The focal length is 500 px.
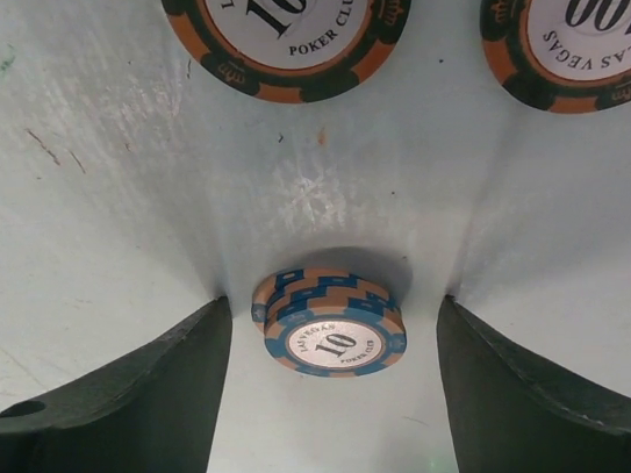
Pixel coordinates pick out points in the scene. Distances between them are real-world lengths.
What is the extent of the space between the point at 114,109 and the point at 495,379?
8.9 centimetres

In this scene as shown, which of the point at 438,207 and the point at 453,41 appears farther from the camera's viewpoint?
the point at 438,207

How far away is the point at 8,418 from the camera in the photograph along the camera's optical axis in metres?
0.065

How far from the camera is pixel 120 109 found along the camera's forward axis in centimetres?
10.1

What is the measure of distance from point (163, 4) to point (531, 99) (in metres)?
0.066

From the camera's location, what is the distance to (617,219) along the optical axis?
0.117 meters

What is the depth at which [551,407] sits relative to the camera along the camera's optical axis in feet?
0.228

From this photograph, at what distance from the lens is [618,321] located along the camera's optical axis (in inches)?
5.85

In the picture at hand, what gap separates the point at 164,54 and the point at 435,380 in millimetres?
145

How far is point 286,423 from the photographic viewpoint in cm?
22.0

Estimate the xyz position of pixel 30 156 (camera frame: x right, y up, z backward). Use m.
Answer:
(-0.062, 0.017, -0.111)

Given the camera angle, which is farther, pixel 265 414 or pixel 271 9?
pixel 265 414

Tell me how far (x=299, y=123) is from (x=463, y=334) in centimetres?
5.9

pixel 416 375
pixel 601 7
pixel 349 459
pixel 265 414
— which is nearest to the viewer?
pixel 601 7

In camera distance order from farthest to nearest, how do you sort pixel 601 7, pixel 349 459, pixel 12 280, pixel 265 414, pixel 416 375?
pixel 349 459
pixel 265 414
pixel 416 375
pixel 12 280
pixel 601 7

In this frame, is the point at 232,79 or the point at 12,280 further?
the point at 12,280

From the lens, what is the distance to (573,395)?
0.076 m

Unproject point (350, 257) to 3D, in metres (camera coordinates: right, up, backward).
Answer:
(0.009, -0.006, -0.132)

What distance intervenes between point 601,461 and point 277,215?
0.085m

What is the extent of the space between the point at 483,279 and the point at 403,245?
0.027 m

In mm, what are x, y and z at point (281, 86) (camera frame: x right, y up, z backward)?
(-6, 27, -92)

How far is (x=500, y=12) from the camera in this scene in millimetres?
80

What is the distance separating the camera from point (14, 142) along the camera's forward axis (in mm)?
108
